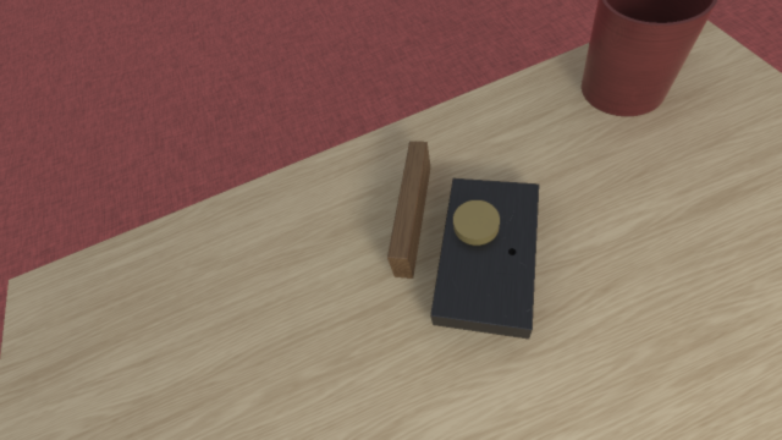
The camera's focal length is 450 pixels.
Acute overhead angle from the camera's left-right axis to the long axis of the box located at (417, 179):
80°
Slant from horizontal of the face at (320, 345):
0°
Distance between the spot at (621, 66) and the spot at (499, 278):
227 mm
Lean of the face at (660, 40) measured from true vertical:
2°
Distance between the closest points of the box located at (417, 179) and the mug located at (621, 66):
178 mm
